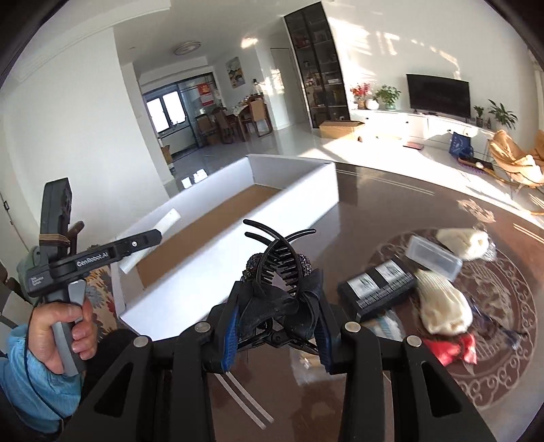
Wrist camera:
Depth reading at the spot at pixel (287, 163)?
roughly 0.50 m
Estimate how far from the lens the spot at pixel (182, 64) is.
roughly 3.45 m
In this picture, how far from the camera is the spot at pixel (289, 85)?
roughly 3.83 m
